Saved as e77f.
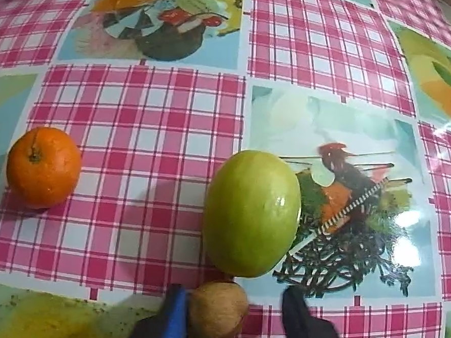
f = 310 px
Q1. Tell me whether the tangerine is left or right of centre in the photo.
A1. left

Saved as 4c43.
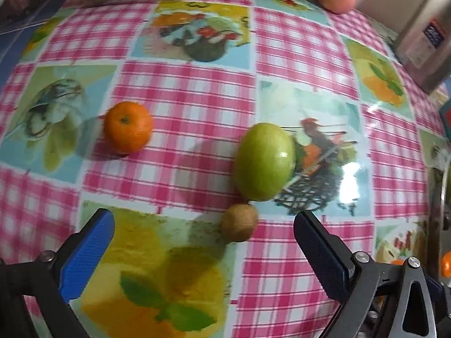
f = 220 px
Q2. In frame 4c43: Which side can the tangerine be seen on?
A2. left

